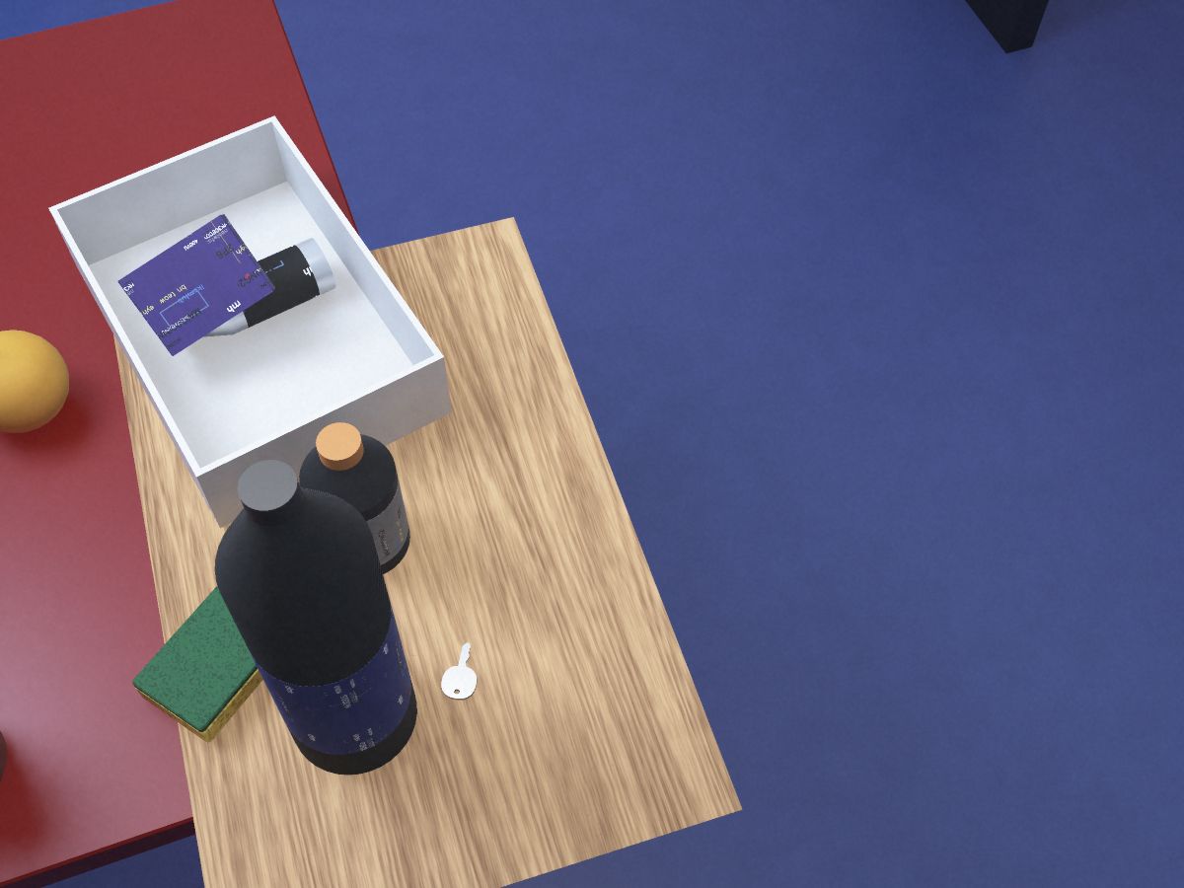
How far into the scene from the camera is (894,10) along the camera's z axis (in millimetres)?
2625

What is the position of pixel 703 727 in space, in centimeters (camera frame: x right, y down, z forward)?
(7.8, 19.7, 94.3)

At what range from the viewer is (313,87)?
2.500m

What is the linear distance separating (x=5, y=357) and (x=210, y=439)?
0.528 ft

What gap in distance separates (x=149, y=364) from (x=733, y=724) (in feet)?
3.355

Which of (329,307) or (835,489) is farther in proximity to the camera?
(835,489)

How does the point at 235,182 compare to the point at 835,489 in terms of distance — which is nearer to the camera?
the point at 235,182

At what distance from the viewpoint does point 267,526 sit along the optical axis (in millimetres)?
691

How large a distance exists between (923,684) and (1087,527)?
372 mm

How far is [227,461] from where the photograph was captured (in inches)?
38.19

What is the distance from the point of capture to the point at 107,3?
2620 millimetres

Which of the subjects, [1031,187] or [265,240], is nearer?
[265,240]

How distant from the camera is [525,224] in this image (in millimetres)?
2323

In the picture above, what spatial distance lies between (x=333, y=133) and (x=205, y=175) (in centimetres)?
132.7

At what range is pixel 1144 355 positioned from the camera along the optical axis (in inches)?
85.85

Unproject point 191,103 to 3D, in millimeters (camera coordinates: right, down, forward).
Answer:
(-375, -319, 1271)

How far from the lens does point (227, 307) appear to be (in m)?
1.057
